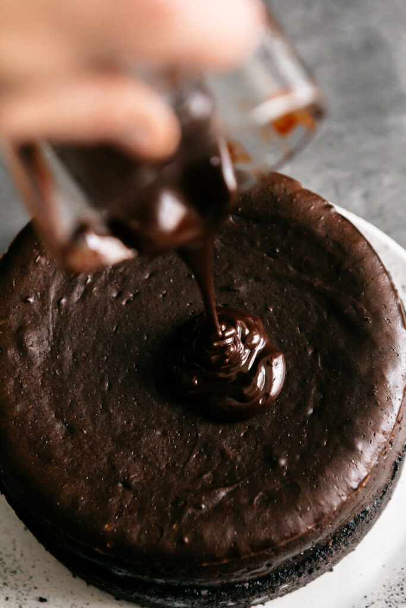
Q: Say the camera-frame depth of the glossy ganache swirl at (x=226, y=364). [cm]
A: Roughly 43.6 centimetres from the viewpoint.
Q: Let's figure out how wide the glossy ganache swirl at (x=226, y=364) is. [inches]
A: About 2.0 inches.
